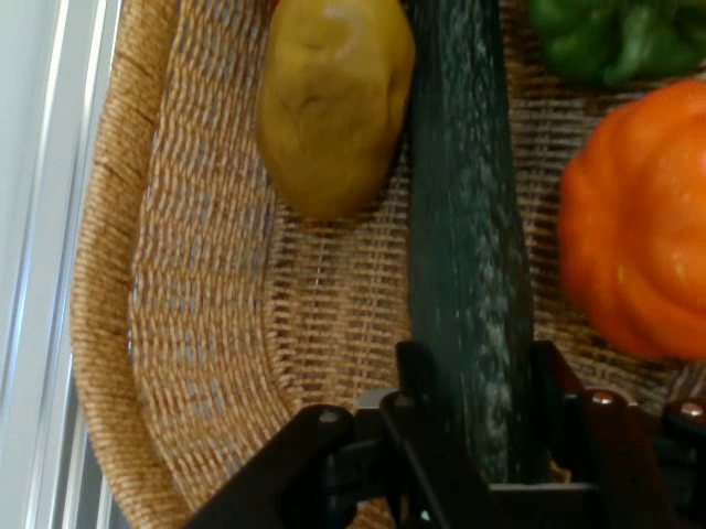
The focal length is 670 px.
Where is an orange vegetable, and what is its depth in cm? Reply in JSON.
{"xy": [633, 190], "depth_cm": 19.7}
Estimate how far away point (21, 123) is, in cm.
41.5
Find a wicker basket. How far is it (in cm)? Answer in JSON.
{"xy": [228, 313], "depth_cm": 29.4}
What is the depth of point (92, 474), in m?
0.356
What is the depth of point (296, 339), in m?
0.292
